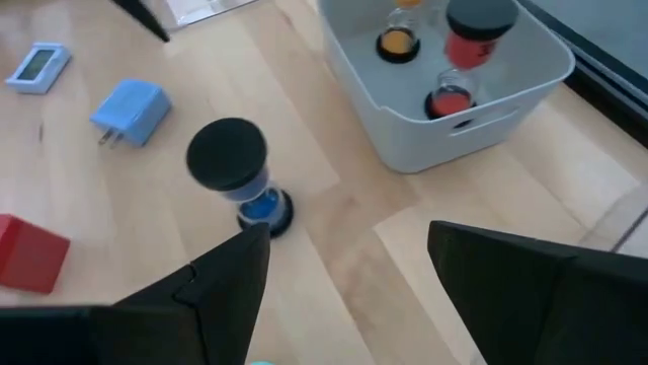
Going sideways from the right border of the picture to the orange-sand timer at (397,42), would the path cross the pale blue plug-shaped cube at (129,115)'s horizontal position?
no

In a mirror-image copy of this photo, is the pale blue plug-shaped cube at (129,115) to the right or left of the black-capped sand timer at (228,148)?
right

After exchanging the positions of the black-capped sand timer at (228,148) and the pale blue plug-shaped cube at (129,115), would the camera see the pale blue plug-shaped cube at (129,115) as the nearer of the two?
yes

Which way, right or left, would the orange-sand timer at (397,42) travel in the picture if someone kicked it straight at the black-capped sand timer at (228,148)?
left

